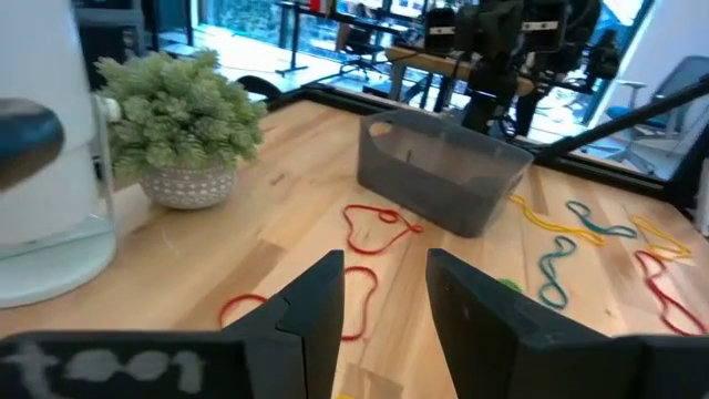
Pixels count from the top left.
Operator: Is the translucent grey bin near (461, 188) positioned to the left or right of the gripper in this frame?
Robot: Going by the photo, right.
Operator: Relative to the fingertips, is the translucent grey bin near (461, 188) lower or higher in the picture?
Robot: In the picture, the translucent grey bin near (461, 188) appears higher than the fingertips.
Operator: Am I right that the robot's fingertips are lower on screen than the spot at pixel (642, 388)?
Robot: No.
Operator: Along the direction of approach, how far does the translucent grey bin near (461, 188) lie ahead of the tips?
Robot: Approximately 274 mm.
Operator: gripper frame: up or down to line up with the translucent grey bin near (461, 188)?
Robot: It's down in the gripper's frame.
